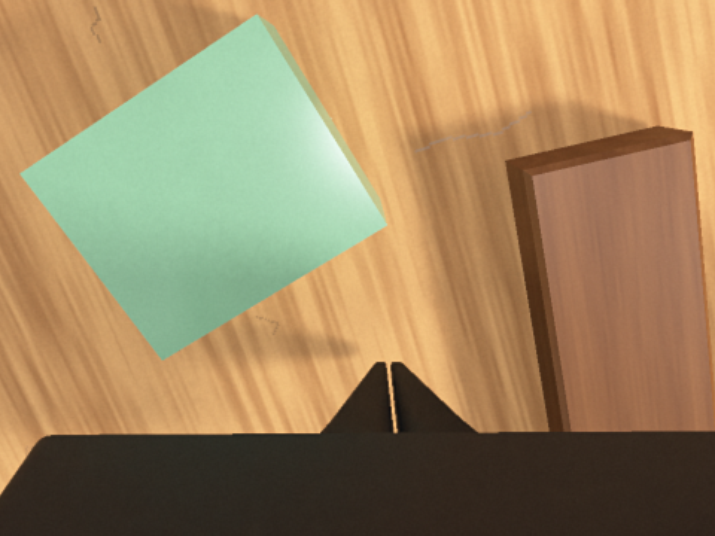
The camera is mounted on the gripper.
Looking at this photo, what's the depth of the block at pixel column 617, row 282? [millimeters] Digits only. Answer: 150
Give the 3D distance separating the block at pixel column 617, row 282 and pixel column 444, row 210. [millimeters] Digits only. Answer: 44
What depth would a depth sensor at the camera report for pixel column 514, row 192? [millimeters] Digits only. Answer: 158
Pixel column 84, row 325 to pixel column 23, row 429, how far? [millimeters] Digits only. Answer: 36
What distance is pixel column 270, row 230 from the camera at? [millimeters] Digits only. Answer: 135
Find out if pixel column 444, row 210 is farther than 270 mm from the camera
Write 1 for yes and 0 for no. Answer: 0
